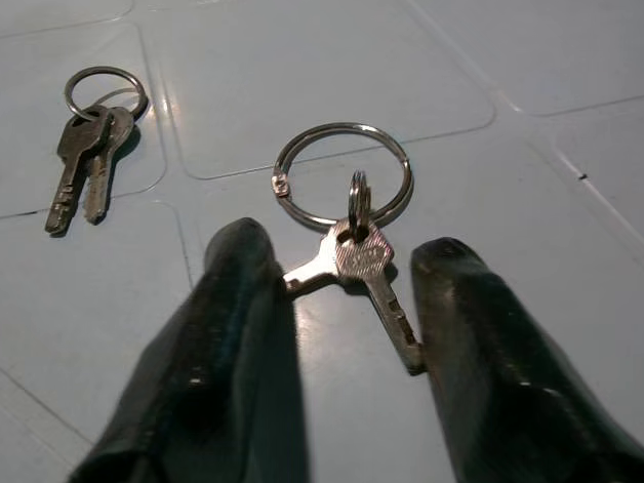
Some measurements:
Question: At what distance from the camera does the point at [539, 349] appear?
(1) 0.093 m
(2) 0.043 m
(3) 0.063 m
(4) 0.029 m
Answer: (3)

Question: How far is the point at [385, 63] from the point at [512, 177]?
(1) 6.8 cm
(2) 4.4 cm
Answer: (1)

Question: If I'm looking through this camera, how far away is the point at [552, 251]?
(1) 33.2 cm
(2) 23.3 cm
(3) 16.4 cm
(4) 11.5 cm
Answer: (4)

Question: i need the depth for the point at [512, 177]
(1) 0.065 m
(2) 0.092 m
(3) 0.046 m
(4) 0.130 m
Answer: (4)

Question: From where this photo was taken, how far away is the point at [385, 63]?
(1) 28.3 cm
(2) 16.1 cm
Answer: (2)

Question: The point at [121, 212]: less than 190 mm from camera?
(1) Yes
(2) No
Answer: (1)

